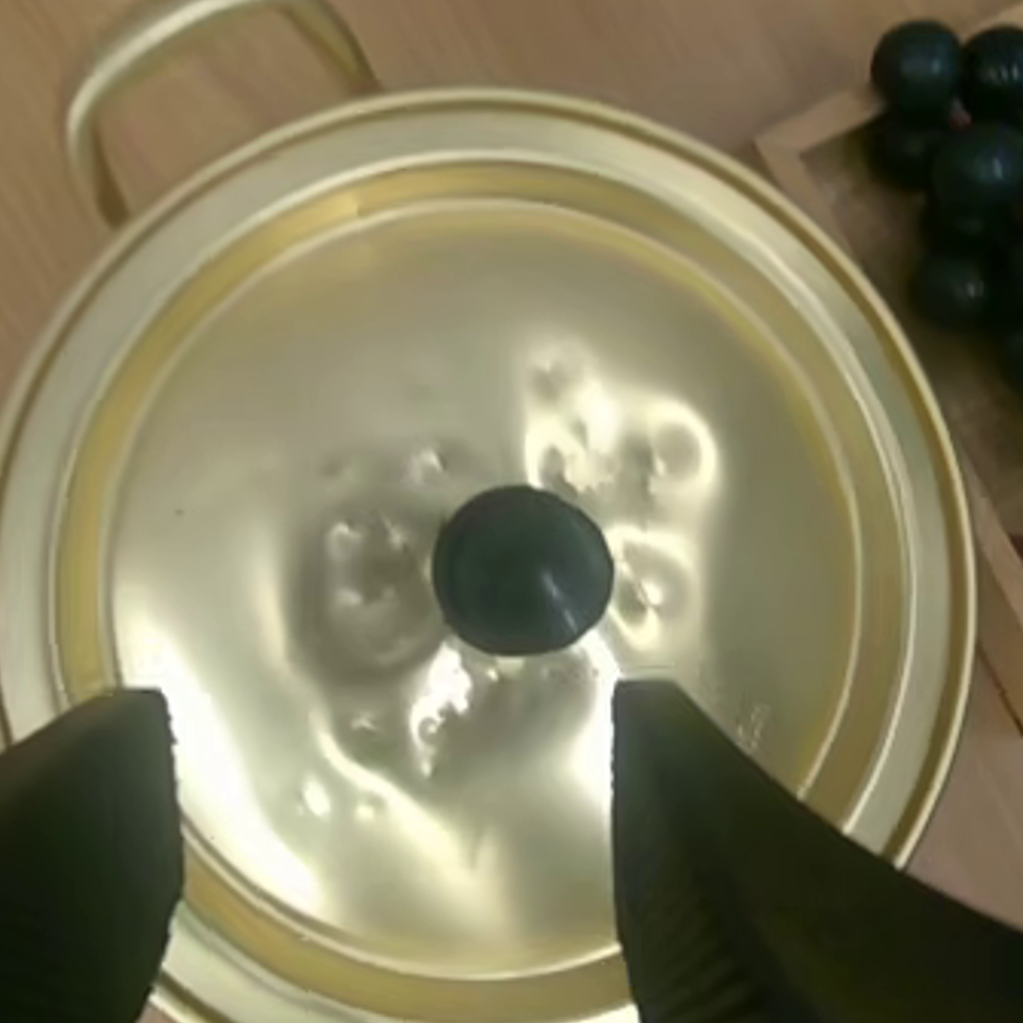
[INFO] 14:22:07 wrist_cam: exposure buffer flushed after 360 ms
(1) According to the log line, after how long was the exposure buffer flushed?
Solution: 360 ms
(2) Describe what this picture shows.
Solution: A gripper's two dark jaws reach over a shiny lidded pot on a wooden surface, with a bunch of dark, round, grape-like objects in a wooden tray or box at the upper right.
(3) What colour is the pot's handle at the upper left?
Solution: The handle is a pale gold colour.
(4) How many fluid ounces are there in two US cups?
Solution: Two US cups hold 16 US fluid ounces.
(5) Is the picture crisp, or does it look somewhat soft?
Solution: It looks somewhat soft, with fine details a little blurred.
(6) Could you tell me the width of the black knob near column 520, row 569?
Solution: 2.7 cm
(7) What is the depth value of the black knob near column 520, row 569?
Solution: 17.5 cm
